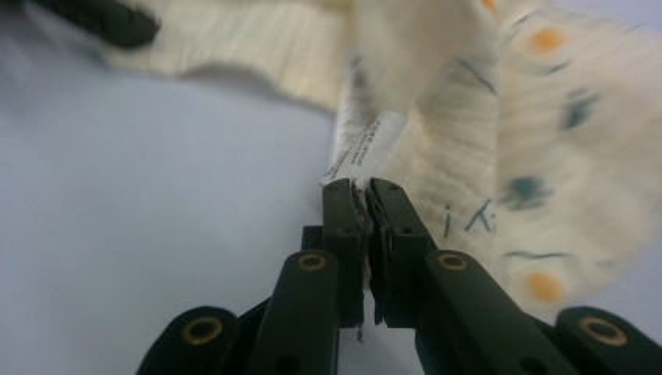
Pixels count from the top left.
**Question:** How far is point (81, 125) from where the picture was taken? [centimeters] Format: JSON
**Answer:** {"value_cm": 14.5}

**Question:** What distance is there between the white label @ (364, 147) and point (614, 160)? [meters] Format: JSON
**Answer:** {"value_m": 0.107}

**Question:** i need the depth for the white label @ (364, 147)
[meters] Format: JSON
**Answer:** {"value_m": 0.119}

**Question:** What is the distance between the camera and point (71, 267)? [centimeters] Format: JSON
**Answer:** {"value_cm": 12.4}

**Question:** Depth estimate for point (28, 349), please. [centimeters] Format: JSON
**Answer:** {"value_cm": 11.5}

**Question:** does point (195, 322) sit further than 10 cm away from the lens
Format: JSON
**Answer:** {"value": false}

